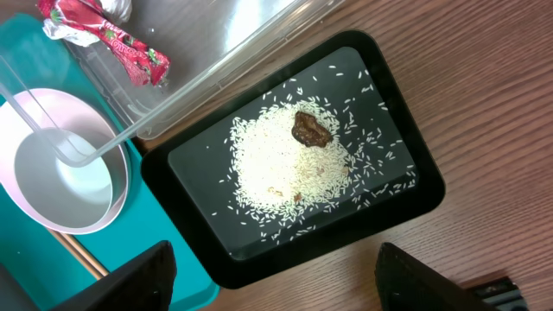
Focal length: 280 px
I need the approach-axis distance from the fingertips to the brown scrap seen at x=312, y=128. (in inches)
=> 7.7
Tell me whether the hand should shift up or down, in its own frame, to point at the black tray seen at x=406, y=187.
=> down
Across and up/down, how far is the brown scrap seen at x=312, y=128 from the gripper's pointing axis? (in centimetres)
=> right: 3.7 / down: 2.2
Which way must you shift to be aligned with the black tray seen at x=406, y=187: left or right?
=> right
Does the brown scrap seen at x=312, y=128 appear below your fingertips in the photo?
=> no
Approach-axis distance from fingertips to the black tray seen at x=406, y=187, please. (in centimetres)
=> 18.9
